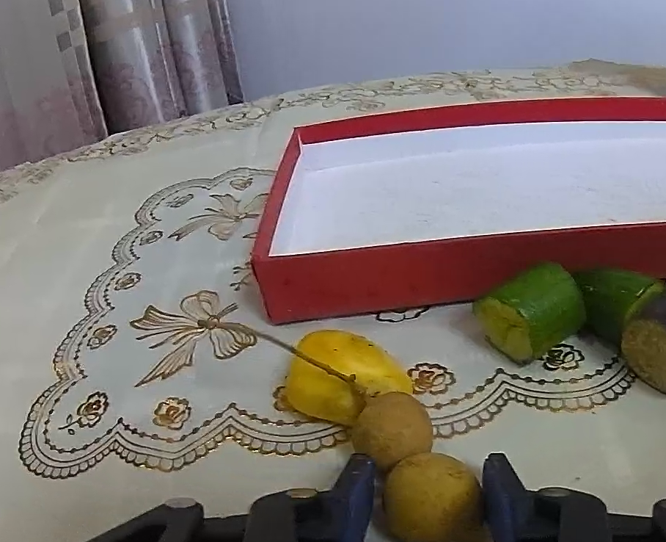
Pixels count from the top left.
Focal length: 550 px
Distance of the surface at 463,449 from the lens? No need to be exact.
18 cm
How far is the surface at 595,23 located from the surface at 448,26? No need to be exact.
31 cm
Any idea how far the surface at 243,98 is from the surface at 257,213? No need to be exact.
110 cm
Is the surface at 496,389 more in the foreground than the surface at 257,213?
yes
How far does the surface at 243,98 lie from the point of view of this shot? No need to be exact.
136 cm
